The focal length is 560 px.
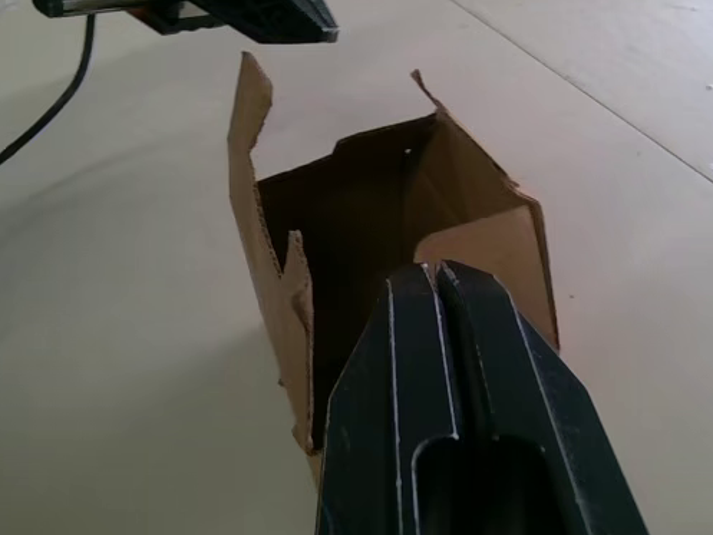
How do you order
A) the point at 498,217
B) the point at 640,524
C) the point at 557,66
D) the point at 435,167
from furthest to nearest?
1. the point at 557,66
2. the point at 435,167
3. the point at 498,217
4. the point at 640,524

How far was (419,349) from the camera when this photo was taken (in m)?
0.068

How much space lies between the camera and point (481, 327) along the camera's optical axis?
70 mm

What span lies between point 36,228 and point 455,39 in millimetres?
260

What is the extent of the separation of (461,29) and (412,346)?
334 millimetres

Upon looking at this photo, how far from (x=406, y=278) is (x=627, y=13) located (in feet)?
1.135

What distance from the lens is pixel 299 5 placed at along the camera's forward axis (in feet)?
0.619

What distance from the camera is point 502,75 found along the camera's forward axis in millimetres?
316

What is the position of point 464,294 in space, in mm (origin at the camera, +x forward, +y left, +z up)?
(76, -15, -4)

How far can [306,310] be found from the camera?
0.113 metres

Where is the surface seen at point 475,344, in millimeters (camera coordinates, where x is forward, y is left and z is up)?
(67, -14, -9)

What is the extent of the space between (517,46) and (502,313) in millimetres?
309

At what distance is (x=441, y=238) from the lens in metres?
0.121

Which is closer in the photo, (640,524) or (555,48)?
(640,524)

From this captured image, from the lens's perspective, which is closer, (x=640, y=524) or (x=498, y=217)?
(x=640, y=524)

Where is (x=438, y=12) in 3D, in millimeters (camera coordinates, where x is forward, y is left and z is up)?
(372, -56, 174)

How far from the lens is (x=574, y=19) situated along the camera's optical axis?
344mm

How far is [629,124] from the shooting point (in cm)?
27.7

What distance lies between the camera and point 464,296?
0.076 m

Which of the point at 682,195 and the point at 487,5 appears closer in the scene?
the point at 682,195

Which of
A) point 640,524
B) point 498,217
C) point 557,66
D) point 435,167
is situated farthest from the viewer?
point 557,66

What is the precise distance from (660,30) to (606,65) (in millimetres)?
51
